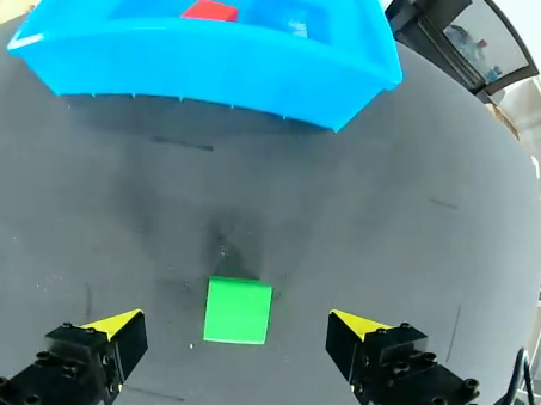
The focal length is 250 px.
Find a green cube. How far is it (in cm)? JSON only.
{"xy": [239, 310], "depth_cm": 10.8}
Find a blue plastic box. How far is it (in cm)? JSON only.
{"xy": [214, 72], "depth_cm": 11.6}
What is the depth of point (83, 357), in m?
0.054
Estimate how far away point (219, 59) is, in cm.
10.4
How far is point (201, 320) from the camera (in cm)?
13.3
